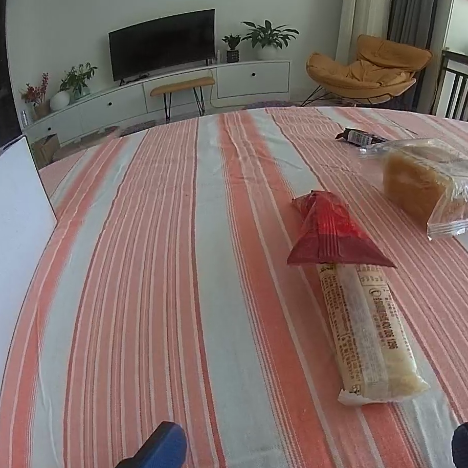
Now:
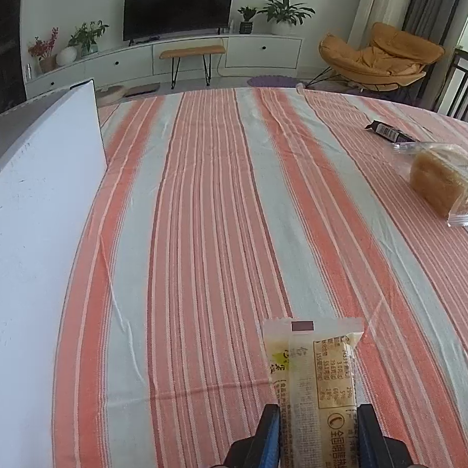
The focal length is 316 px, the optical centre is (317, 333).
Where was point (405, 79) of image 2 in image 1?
[396, 88]
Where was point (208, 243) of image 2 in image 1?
[131, 300]
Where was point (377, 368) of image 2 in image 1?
[318, 451]
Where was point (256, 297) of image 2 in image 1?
[172, 364]
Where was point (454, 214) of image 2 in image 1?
[438, 223]
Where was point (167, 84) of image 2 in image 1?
[162, 120]
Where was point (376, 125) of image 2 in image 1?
[347, 133]
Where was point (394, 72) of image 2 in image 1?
[384, 83]
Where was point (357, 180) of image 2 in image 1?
hidden
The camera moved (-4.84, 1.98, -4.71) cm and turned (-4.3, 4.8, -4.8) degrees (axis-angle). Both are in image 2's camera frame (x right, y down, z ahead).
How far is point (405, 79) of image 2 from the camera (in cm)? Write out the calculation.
In image 1: (396, 88)
Lens distortion: too large to triangulate
Estimated depth ≈ 140.0 cm
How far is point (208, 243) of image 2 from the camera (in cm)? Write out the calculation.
In image 1: (131, 300)
Lens distortion: too large to triangulate
Estimated depth ≈ 20.1 cm
